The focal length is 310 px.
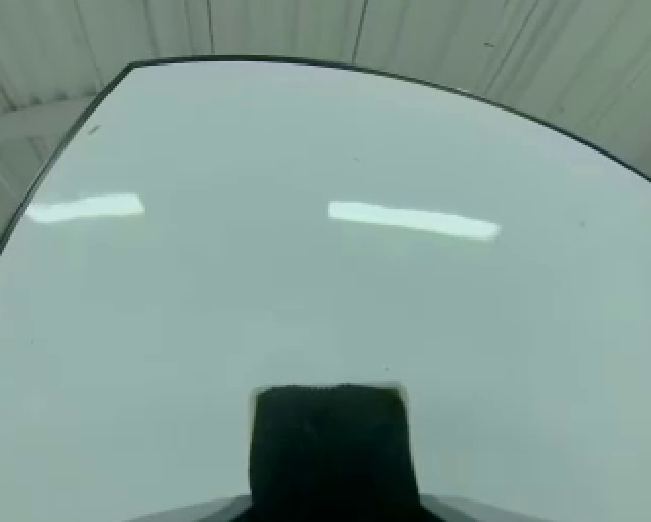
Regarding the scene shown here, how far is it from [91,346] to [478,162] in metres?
0.468

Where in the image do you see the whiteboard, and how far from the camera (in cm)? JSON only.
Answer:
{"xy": [344, 303], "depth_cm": 25.5}

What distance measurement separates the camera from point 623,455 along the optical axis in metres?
0.189

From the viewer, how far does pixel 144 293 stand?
0.245 m

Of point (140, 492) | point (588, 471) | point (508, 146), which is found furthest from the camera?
point (508, 146)

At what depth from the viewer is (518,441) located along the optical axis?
0.198 m

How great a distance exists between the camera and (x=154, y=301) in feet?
0.794

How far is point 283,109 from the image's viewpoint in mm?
407

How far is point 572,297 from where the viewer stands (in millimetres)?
286

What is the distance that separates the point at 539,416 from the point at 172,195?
40.8cm

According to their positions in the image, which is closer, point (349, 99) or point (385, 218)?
point (385, 218)

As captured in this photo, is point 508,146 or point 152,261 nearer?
point 152,261

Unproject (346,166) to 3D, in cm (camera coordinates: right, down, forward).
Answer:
(2.3, -10.5, 35.1)

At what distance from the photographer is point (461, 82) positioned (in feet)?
4.855

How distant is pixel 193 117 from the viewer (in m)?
0.389

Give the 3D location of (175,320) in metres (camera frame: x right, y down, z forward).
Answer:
(-0.122, 0.043, 0.234)

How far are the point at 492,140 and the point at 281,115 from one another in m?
0.294

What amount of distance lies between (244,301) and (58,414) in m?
0.179
